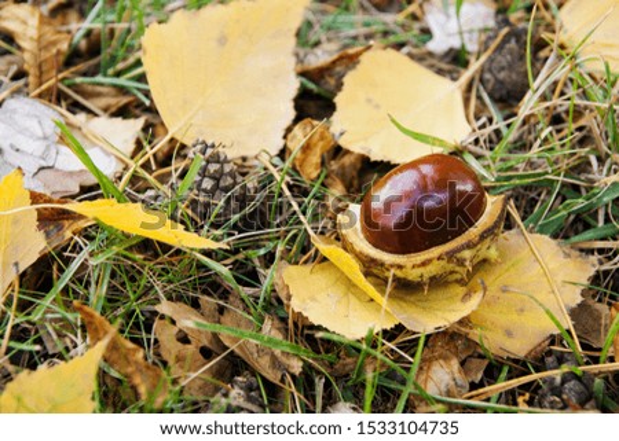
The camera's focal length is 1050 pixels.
The open chestnut husk is roughly four centimetres across.
Between the open chestnut husk at column 424, row 223 and the pine cone at column 218, row 186, the distance is six centimetres.
Relative to the camera, the dry stick at column 545, row 272 sits at a depth of twenty-nine centimetres.
From the viewpoint of this photo, the pine cone at column 218, row 186 is thirty-one centimetres away.
The dry stick at column 545, row 272 and the yellow leaf at column 398, row 298 sit about four centimetres from each other.
